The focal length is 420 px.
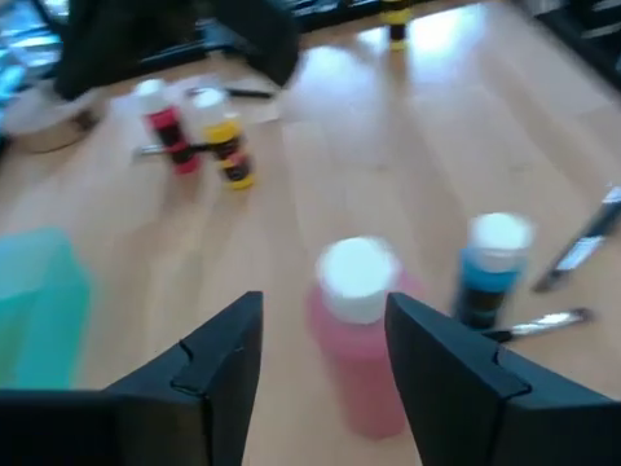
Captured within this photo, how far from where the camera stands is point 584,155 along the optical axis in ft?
1.267

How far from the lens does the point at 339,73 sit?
533mm

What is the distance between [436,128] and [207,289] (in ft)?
0.920

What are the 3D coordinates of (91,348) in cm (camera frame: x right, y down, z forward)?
(-18.5, 9.7, 33.8)

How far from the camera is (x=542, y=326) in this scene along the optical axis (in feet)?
0.964

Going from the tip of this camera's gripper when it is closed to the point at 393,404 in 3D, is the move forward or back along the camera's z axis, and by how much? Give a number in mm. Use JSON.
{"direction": "forward", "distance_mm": 111}

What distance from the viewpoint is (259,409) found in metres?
0.288

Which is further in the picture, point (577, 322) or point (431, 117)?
point (431, 117)

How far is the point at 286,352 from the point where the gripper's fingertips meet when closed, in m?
0.215

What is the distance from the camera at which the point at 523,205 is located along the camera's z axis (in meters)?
0.363

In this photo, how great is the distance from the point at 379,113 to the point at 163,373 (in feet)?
1.467

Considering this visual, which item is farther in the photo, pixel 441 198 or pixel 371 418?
pixel 441 198

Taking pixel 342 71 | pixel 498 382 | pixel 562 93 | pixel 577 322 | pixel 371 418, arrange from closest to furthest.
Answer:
pixel 498 382
pixel 371 418
pixel 577 322
pixel 562 93
pixel 342 71

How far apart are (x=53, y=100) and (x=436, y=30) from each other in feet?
1.707

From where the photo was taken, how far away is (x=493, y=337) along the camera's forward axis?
11.56 inches

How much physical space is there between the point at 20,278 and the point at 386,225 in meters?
0.341

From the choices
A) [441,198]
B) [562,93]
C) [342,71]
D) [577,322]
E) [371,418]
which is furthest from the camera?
[342,71]

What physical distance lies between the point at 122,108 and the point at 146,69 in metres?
0.083

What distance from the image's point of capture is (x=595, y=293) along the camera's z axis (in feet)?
1.003

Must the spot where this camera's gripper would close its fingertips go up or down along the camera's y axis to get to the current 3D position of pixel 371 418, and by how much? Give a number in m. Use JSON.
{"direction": "down", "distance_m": 0.086}

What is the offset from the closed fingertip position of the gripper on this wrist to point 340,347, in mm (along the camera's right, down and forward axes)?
(9, 27, 62)

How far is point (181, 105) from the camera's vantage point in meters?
0.546

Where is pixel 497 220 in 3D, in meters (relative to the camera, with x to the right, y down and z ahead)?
(0.102, -0.007, 0.235)

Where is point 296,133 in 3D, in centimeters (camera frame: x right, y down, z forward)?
(-1.6, -11.1, 47.1)

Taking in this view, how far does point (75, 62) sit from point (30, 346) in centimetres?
19.4

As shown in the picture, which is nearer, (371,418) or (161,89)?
(371,418)

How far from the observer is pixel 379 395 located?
20.8cm
